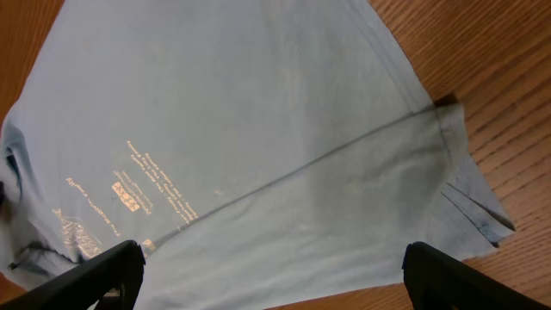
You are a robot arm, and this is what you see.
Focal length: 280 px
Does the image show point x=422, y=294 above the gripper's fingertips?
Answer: No.
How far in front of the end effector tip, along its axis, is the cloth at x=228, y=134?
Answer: The cloth at x=228, y=134: 6.6 inches.
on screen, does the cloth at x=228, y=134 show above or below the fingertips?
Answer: The cloth at x=228, y=134 appears above the fingertips in the image.
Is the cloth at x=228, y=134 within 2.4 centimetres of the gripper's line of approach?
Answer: No
